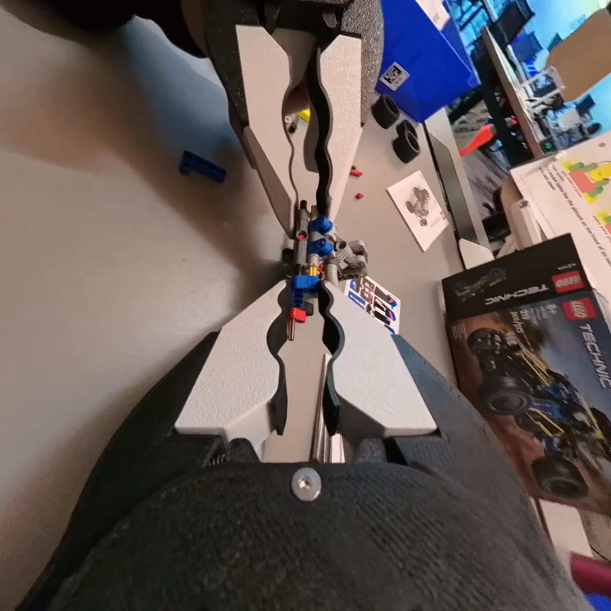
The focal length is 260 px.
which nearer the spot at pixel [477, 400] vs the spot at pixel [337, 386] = The spot at pixel [337, 386]
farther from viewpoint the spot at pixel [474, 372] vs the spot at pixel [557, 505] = The spot at pixel [557, 505]
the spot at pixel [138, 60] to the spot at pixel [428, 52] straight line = 41 cm
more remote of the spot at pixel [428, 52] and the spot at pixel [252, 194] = The spot at pixel [428, 52]
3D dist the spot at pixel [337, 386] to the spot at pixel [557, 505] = 59 cm
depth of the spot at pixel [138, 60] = 19 cm
